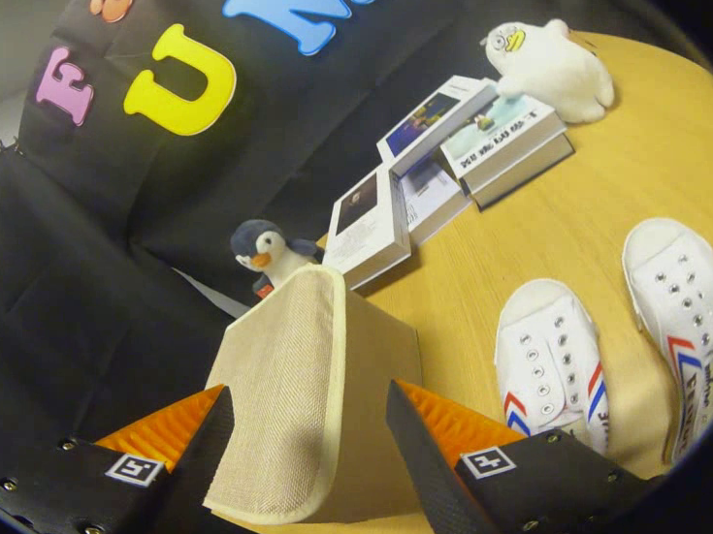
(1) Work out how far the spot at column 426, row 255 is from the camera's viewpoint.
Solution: Roughly 0.468 meters
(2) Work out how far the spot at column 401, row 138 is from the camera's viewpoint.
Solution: Roughly 0.534 meters
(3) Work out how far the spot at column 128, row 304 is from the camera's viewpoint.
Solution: Roughly 0.808 meters
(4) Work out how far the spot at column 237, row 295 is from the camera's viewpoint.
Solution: Roughly 1.200 meters
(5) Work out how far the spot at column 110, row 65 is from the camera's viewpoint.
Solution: Roughly 0.525 meters
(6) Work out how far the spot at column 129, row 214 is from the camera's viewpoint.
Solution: Roughly 0.903 meters
